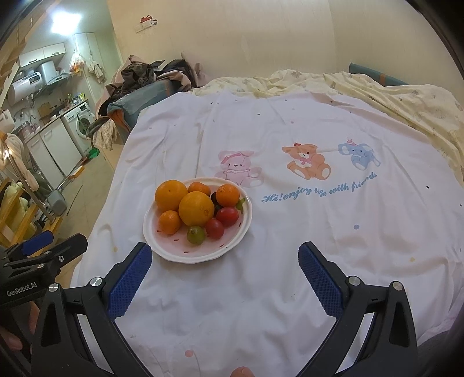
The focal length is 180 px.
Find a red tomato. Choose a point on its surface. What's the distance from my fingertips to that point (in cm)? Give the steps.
Where the fingertips would meet: at (226, 242), depth ≈ 12.9 cm
Red tomato: at (228, 215), depth ≈ 29.9 cm
Forward = object depth - fingertip depth = 29.9 - 12.9 = 17.0 cm
Right of the fingertips ≈ 0.4 cm
Down from the fingertips ≈ 0.1 cm
Straight-line distance = sqrt(forward^2 + right^2 + down^2) = sqrt(17.0^2 + 0.4^2 + 0.1^2) = 17.0 cm
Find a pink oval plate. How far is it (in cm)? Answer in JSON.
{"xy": [174, 248], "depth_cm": 28.3}
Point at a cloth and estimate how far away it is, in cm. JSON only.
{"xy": [282, 325], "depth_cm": 15.9}
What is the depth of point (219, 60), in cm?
123.4
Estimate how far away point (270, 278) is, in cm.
22.2
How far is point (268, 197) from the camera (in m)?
0.331
